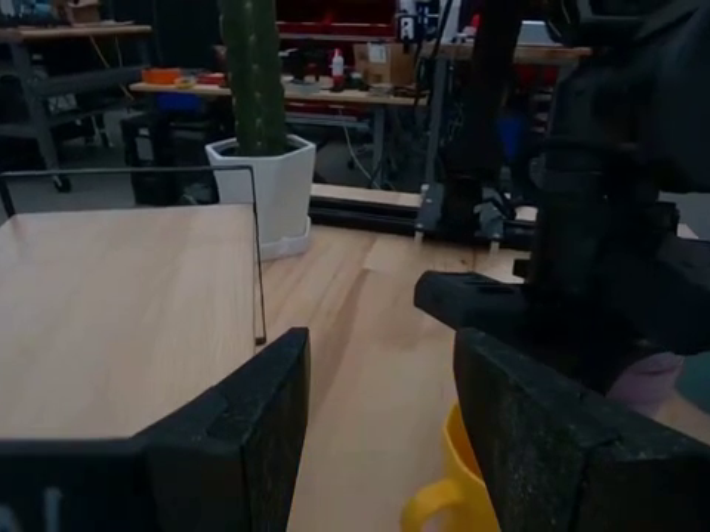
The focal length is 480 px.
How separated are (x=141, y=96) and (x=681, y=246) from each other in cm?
355.8

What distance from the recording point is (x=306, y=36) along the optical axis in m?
3.488

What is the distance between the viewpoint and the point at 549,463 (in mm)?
68

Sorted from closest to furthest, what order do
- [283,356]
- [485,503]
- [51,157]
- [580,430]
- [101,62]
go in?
[580,430], [283,356], [485,503], [51,157], [101,62]

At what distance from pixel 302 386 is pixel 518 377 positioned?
0.040 meters

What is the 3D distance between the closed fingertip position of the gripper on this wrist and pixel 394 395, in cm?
33.0

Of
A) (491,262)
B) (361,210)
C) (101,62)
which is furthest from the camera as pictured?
(101,62)

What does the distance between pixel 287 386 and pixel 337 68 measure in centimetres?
325.4

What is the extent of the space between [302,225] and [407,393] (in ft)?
1.014

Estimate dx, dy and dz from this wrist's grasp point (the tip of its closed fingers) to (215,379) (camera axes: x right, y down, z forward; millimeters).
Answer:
(-74, 33, 115)

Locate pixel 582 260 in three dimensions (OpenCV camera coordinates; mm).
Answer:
(114, -3, 242)

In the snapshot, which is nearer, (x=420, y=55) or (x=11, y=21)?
(x=420, y=55)

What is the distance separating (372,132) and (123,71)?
1861mm

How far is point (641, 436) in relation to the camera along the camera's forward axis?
0.061 metres

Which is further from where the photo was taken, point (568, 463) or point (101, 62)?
point (101, 62)

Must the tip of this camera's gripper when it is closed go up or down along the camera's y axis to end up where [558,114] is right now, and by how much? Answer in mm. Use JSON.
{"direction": "up", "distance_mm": 99}

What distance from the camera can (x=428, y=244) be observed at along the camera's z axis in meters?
0.691

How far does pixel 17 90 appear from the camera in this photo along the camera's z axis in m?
3.159

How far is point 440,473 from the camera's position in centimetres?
35.3

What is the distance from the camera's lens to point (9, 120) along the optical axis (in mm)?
3236

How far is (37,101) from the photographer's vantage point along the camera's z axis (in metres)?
3.055

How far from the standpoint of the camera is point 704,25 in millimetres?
159

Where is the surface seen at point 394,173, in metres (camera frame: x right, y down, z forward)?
(0.270, -0.640, 3.339)

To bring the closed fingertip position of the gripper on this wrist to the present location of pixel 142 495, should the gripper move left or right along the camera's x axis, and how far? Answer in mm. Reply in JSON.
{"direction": "left", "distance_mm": 24}

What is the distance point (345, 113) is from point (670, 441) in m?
3.572

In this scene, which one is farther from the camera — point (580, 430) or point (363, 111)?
point (363, 111)

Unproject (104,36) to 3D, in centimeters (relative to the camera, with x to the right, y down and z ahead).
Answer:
(-185.0, -169.6, 348.1)
